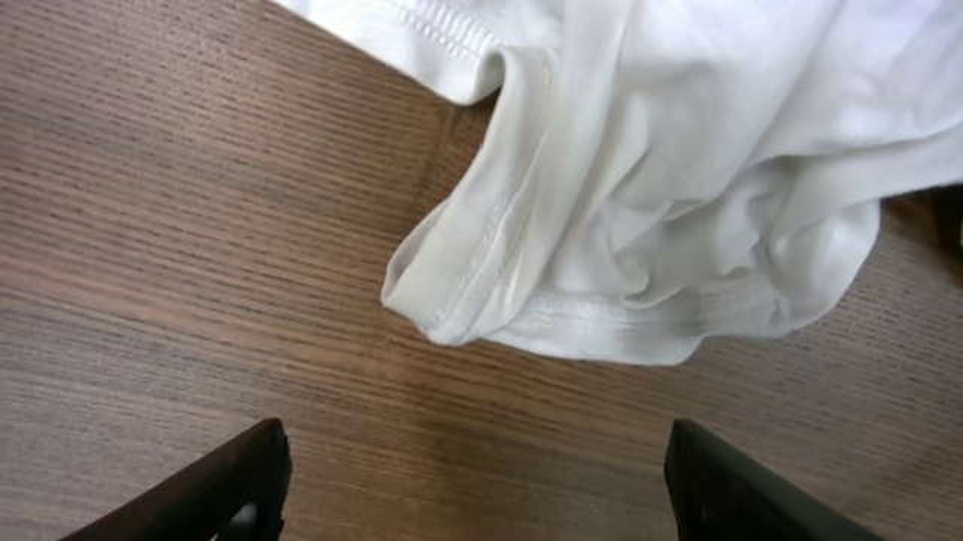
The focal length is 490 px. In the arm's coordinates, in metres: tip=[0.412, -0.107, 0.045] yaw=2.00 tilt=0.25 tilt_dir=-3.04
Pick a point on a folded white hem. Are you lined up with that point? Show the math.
Folded white hem: at (602, 326)
Spot straight below the gripper: (464, 340)
Offset right in the picture ~ 0.040 m
Offset up in the picture ~ 0.007 m
Picture right, in the arm's axes = (cos(yaw), sin(yaw)) = (cos(2.00), sin(2.00)) = (-0.416, 0.909)
Picture up, in the arm's axes = (-sin(yaw), cos(yaw)) = (-0.909, -0.416)
Move = offset right * picture right + offset up * picture up = 0.040 * (-0.416, 0.909) + 0.007 * (-0.909, -0.416) = (-0.023, 0.033) m
Goal = tip + move = (0.412, -0.107) + (-0.023, 0.033) = (0.389, -0.074) m
Distance to move = sqrt((-0.023)**2 + 0.033**2) = 0.040 m
Lined up (within 0.02 m)? 0.040 >= 0.02, so no
